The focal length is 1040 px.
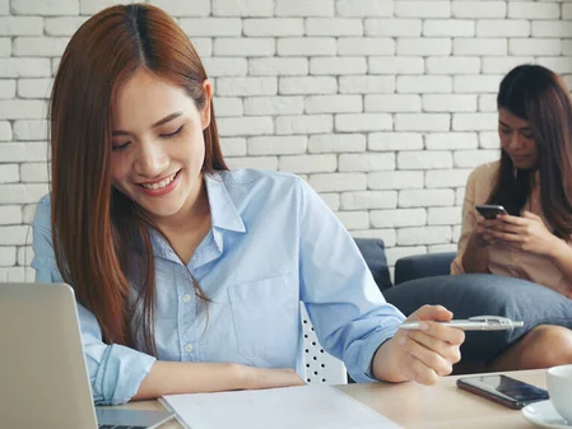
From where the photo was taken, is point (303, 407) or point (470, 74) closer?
point (303, 407)

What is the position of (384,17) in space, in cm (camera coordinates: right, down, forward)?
(37, -75, 394)

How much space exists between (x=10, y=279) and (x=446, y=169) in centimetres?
169

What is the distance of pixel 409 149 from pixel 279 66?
0.61m

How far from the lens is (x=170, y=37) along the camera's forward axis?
1784 mm

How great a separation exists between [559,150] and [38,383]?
242 cm

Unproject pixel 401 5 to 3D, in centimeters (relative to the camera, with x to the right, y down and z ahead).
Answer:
(44, -79, 396)

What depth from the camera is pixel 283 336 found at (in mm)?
1925

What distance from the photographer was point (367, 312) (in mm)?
1869

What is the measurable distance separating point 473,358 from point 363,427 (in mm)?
1786

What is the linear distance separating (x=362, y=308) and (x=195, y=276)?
306 mm

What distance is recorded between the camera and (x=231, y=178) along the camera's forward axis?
77.3 inches

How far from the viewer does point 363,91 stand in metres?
3.95

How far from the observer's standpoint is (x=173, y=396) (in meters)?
1.62

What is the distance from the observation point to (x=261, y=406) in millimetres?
1521

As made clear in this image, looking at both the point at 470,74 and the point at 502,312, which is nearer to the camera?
the point at 502,312

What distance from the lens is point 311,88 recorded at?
3.88 m

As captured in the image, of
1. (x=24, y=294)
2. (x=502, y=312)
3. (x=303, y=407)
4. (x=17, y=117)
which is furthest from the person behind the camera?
(x=17, y=117)

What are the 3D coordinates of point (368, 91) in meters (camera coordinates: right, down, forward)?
(0.31, -0.47, 3.95)

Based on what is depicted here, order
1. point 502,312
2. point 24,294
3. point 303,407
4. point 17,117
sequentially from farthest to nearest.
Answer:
point 17,117 → point 502,312 → point 303,407 → point 24,294

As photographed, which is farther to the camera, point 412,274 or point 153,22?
point 412,274

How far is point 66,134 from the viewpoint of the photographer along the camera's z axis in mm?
1719

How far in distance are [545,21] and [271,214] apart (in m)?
2.57
